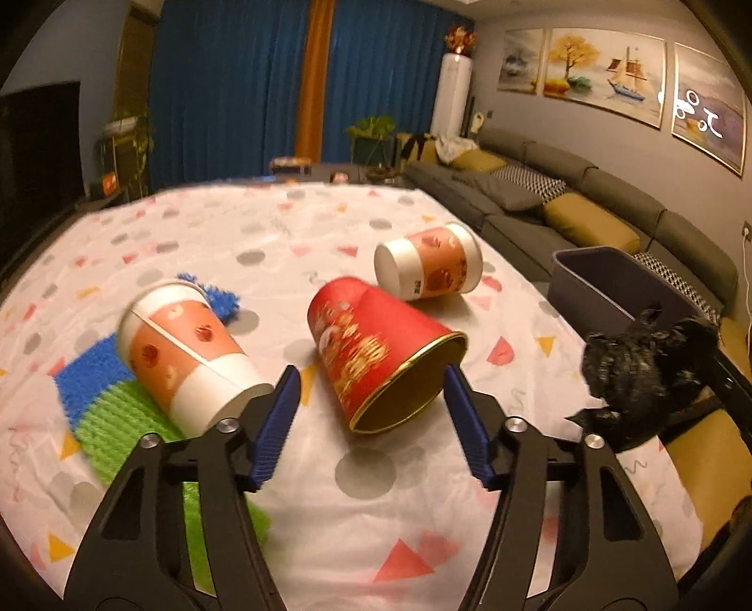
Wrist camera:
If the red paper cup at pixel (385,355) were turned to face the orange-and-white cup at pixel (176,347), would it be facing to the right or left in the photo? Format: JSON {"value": "left"}
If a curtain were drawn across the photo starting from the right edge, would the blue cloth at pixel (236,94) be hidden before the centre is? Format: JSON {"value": "no"}
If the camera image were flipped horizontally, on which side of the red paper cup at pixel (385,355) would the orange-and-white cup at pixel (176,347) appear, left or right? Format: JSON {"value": "right"}
